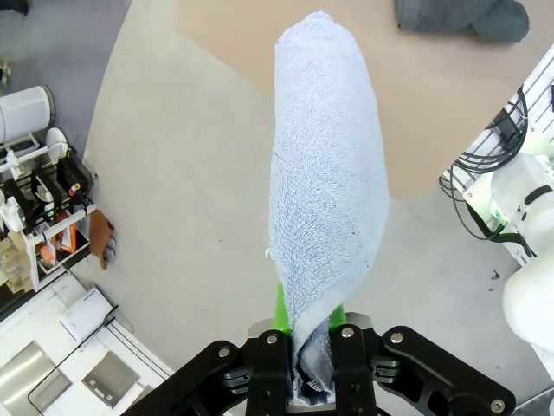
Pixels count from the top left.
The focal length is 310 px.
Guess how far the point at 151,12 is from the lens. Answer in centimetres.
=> 142.5 centimetres
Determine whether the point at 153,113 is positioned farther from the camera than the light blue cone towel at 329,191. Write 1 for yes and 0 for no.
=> 1
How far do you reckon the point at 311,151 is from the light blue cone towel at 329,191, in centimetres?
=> 2.3 centimetres
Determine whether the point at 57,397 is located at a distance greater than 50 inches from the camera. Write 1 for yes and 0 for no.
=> 1
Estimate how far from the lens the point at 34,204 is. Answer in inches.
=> 77.5 inches
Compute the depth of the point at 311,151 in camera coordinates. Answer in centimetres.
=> 14.6 centimetres
